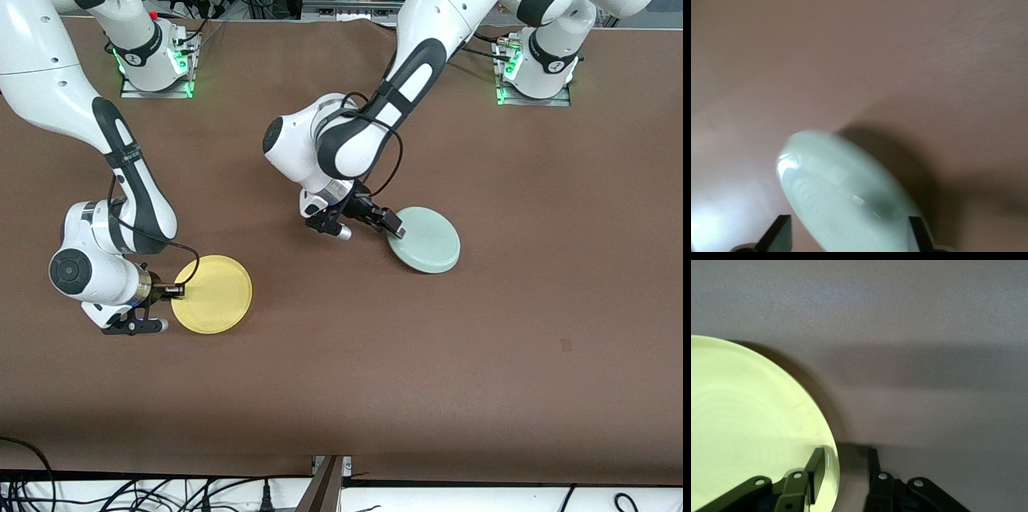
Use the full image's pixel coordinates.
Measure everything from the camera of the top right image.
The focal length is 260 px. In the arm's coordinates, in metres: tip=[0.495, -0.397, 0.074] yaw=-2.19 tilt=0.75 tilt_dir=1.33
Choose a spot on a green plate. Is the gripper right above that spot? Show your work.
Green plate: at (844, 199)
Going straight down, the gripper lands at: (890, 195)
Gap right in the image ≈ -0.035 m
Gap up in the image ≈ -0.011 m
Image right, in the arm's axes = (cos(yaw), sin(yaw)) = (cos(-2.19), sin(-2.19)) = (-0.580, -0.814)
Image up, in the arm's axes = (-sin(yaw), cos(yaw)) = (0.814, -0.580)
Move = gap right × image right + gap up × image up = -0.035 × (-0.580, -0.814) + (-0.011) × (0.814, -0.580) = (0.011, 0.035) m
Target = tip + move = (0.495, -0.397) + (0.011, 0.035) = (0.506, -0.362) m
Distance to move = √(0.011² + 0.035²) = 0.037 m
Lined up (within 0.02 m)? 0.037 ≥ 0.02, so no
